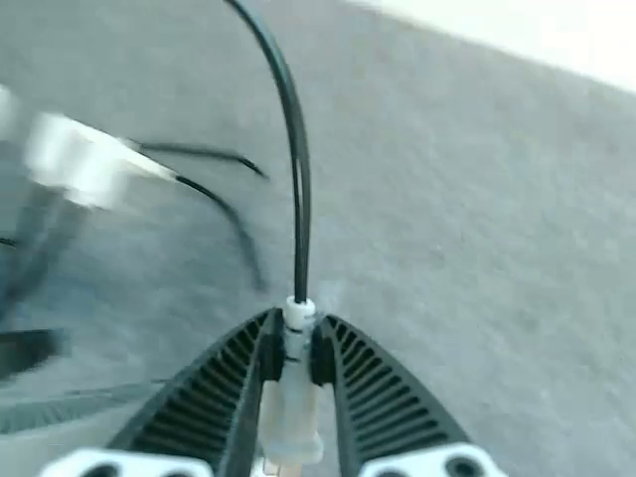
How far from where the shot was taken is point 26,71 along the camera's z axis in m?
0.416

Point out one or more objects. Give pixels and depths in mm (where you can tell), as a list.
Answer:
- black cord (299,199)
- white plug (290,418): 127 mm

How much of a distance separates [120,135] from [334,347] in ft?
1.085

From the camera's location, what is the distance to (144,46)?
41.9 centimetres

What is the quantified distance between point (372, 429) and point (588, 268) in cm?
26.6

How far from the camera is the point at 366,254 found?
309mm

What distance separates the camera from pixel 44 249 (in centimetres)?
32.8

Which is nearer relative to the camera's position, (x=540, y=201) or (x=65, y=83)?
(x=540, y=201)

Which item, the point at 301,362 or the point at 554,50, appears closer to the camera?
the point at 301,362

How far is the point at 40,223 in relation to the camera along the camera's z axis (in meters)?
0.339

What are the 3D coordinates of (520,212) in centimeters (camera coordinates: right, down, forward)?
(13.4, -1.9, 31.6)

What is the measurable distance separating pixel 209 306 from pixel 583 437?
23.9 cm

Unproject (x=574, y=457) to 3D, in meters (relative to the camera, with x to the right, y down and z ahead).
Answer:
(0.137, 0.122, 0.250)

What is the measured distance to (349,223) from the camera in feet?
1.048

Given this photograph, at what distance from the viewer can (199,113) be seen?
0.376 meters

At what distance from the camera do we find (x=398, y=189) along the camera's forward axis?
329 millimetres

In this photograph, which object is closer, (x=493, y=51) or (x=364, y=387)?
(x=364, y=387)

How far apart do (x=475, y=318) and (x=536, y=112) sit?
6.97 inches
